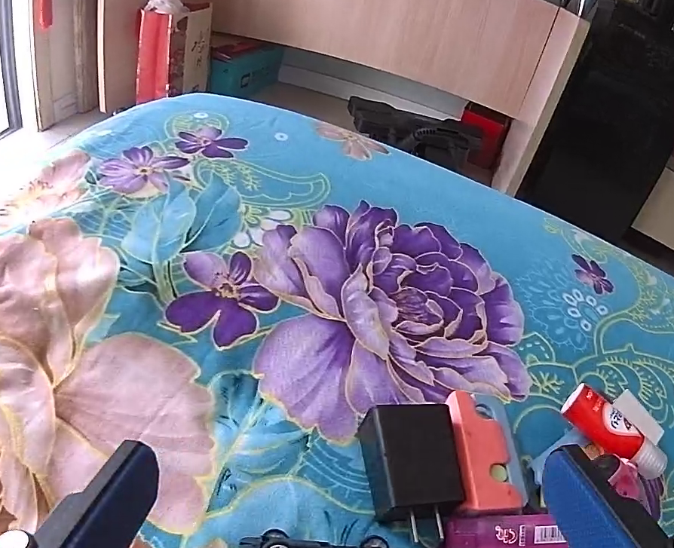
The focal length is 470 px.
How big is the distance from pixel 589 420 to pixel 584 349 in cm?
9.7

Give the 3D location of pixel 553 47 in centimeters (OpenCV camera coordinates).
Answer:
(53.3, -57.8, 96.8)

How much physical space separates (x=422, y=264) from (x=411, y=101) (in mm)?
1372

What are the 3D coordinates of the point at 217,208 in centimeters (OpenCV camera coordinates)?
(-8.9, -5.0, 33.6)

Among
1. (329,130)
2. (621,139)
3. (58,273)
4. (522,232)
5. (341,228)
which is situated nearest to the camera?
(58,273)

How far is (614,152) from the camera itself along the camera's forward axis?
1.09 meters

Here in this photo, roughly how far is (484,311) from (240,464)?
19.7 centimetres

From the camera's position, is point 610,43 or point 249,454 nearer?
point 249,454

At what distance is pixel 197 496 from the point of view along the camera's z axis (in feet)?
0.60

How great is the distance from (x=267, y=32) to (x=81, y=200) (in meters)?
1.36

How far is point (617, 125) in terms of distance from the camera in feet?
3.42

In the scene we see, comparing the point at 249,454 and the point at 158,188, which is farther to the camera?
the point at 158,188

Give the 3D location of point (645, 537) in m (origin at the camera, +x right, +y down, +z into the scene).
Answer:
(0.057, 0.048, 0.061)

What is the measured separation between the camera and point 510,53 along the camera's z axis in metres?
1.20

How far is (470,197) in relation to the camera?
42.3 centimetres

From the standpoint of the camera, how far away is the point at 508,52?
1198 mm

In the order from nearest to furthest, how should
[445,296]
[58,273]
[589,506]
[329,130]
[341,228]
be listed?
[589,506]
[58,273]
[445,296]
[341,228]
[329,130]

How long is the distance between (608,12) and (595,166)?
44.4 cm

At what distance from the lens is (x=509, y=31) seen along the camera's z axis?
3.804ft

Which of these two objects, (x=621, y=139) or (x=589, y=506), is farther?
(x=621, y=139)

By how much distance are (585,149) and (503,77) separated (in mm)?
337

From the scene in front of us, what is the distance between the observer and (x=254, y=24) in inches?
55.60

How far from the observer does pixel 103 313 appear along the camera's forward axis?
23.9 cm
